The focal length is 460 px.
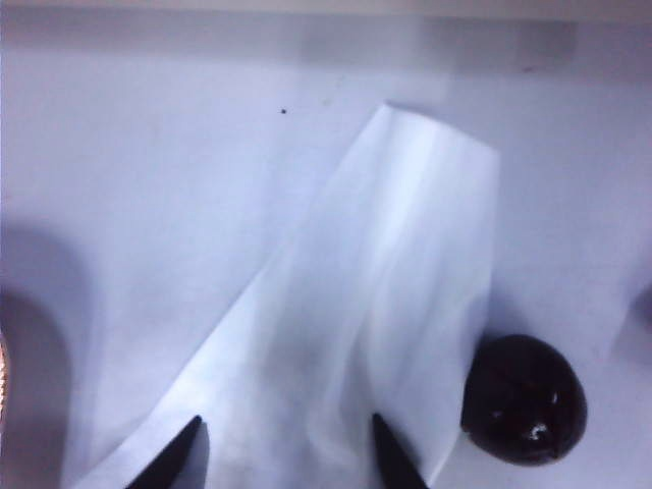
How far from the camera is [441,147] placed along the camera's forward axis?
12.3 cm

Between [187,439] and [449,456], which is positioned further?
[449,456]

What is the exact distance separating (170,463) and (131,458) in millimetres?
57

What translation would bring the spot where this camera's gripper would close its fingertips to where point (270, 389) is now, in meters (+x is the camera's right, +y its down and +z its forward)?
(-0.007, 0.002, 0.028)

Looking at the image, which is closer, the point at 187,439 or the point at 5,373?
the point at 187,439

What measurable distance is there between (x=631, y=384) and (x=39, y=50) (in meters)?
0.185

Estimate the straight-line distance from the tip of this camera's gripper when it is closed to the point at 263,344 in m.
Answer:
0.032

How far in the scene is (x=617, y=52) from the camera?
12.1 cm

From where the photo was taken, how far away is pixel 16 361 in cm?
13.2

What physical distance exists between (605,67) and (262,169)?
0.309 ft

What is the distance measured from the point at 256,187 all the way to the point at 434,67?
5.8 cm

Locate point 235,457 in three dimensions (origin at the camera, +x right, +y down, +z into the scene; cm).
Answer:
(-2.5, 5.6, 12.2)

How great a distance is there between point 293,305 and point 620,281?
0.084 m

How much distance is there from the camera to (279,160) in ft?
0.417

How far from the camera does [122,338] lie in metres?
0.129

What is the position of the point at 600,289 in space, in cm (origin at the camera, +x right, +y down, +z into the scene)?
(6.8, 1.2, 11.9)

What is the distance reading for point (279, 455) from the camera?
122 millimetres

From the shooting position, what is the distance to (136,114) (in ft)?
0.430

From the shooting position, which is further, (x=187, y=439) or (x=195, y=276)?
(x=195, y=276)

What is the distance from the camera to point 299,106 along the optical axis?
0.127 m

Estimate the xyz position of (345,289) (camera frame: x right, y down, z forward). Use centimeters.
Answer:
(0.4, 1.3, 12.4)

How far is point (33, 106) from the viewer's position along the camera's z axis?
0.134 meters

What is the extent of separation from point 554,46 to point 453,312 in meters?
0.075

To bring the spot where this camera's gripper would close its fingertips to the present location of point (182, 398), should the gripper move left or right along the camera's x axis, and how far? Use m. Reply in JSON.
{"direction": "left", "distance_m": 0.031}
